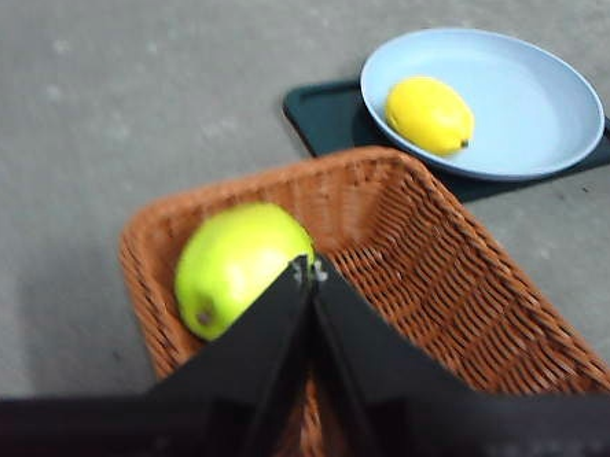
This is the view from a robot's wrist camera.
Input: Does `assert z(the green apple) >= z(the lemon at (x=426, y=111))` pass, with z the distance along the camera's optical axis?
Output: no
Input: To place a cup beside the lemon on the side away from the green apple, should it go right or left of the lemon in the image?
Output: right
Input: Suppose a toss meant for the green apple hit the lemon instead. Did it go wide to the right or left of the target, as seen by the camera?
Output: right
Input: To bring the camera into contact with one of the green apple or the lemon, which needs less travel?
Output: the green apple
